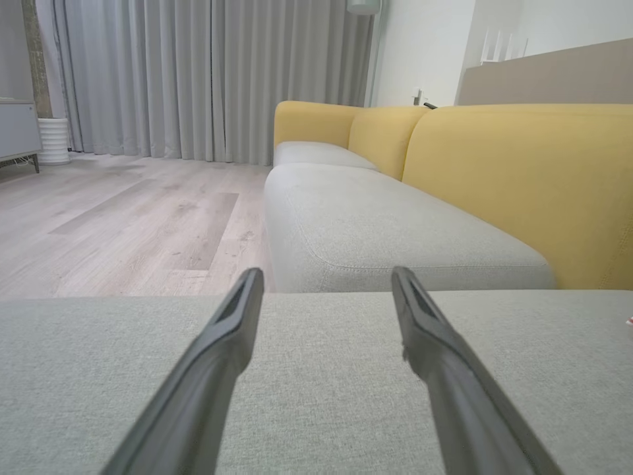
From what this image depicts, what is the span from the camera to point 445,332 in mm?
78

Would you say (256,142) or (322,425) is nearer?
(322,425)

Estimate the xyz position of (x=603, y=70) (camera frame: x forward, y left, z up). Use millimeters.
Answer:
(934, -868, 508)

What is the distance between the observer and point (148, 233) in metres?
1.45

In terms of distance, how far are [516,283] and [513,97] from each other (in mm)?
1049

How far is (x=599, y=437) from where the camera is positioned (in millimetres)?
204

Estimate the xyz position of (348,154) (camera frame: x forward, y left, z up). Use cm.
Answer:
(210.1, -20.6, 53.3)

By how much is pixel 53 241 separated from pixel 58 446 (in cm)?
143.7

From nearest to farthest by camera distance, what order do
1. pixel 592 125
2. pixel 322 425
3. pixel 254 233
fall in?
1. pixel 322 425
2. pixel 592 125
3. pixel 254 233

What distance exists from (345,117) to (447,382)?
2.77 metres

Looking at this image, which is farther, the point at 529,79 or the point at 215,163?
the point at 215,163

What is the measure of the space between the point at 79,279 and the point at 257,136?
8.774 ft

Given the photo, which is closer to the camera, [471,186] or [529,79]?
[471,186]

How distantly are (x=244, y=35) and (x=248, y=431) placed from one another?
362.3 cm

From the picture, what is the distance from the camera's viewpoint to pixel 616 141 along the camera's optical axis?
61.5 cm

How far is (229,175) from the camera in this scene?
2.84 m

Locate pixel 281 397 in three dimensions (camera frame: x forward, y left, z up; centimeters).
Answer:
(22.4, 2.5, -11.4)

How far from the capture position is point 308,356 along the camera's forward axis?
0.878 feet

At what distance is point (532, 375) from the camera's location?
0.852 ft

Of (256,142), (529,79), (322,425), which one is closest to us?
(322,425)

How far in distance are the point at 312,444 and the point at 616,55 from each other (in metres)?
1.30

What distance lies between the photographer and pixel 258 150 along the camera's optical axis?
348.8 cm

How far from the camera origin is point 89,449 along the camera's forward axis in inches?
7.07
